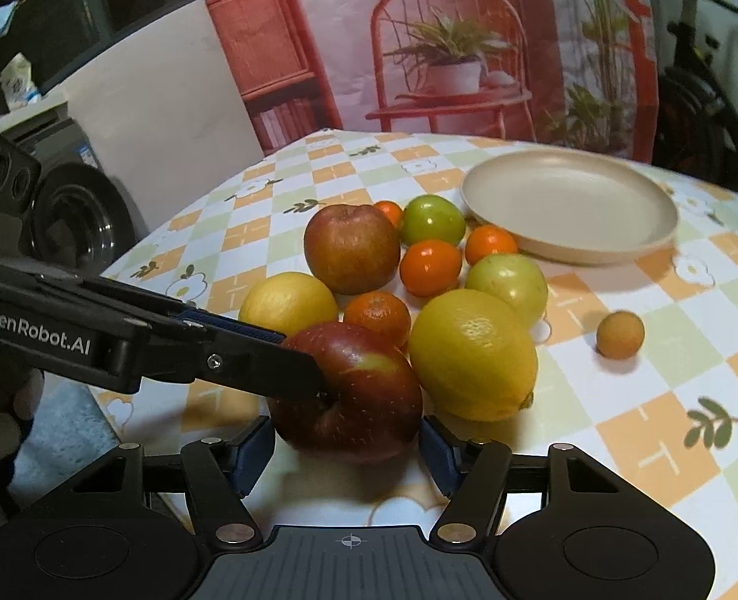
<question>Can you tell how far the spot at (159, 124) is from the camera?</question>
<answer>41.7 in</answer>
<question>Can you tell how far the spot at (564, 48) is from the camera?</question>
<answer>30.3 in</answer>
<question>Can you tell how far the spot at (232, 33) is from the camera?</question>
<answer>27.2 in</answer>
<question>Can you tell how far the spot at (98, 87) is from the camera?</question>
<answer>35.5 in</answer>
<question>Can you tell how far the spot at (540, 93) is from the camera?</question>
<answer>34.0 in</answer>
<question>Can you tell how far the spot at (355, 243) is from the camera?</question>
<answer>9.4 in</answer>
